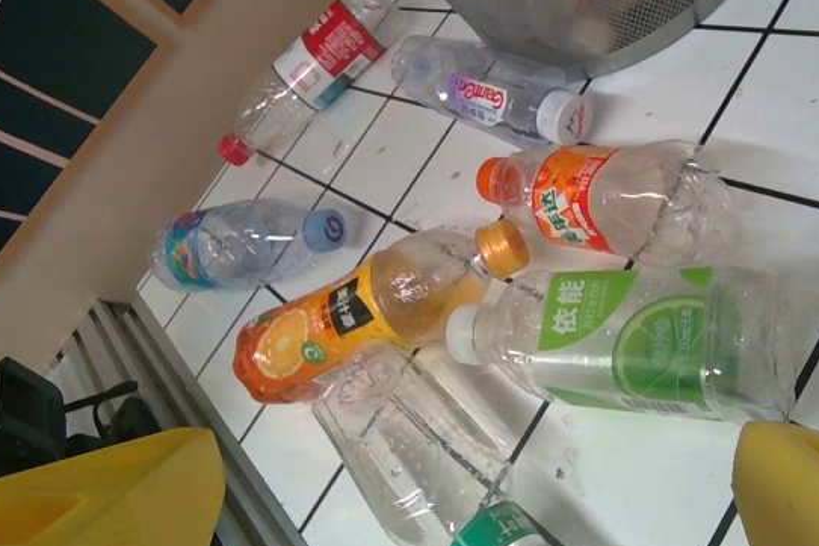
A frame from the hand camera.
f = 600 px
the orange juice bottle @ (398, 298) lateral displacement:
Left 4.0 centimeters.
the red label @ (562, 183) lateral displacement:
Right 4.7 centimeters.
